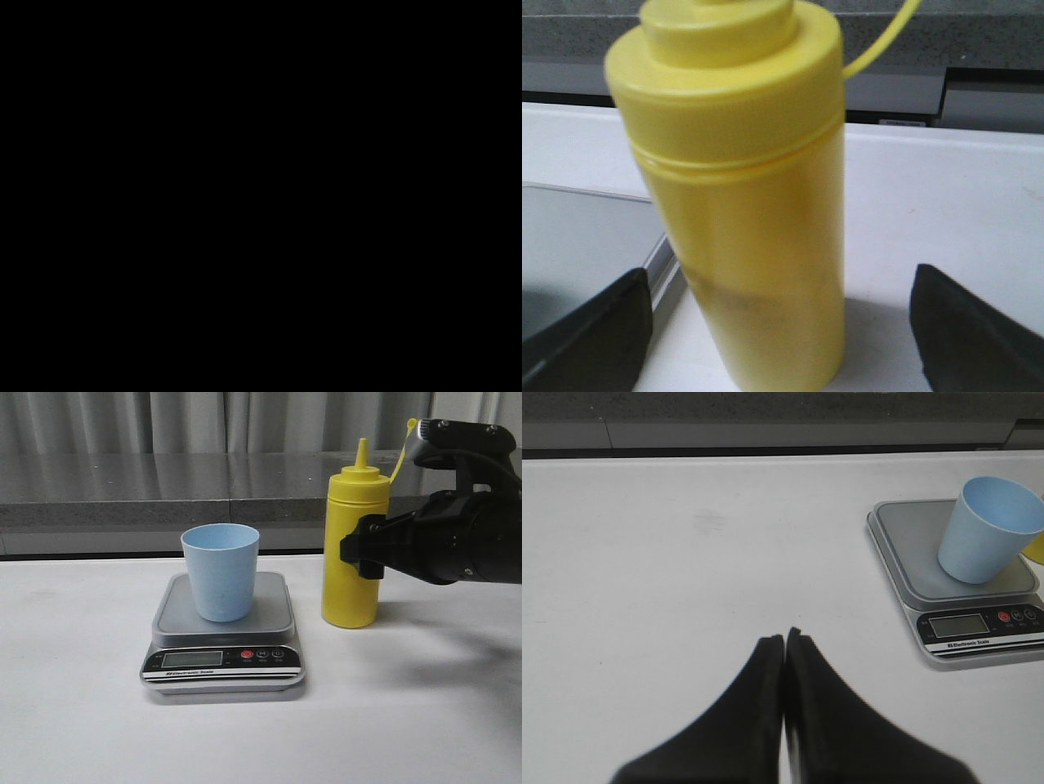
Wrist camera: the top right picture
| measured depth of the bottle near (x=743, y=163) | 95 millimeters |
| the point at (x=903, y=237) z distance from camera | 256 millimeters |
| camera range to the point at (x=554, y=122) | 417 millimeters |
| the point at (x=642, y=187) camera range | 323 millimeters |
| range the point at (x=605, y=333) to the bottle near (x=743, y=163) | 48 millimeters |
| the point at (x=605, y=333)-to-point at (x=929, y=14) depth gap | 190 millimeters |
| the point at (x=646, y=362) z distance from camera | 210 millimeters |
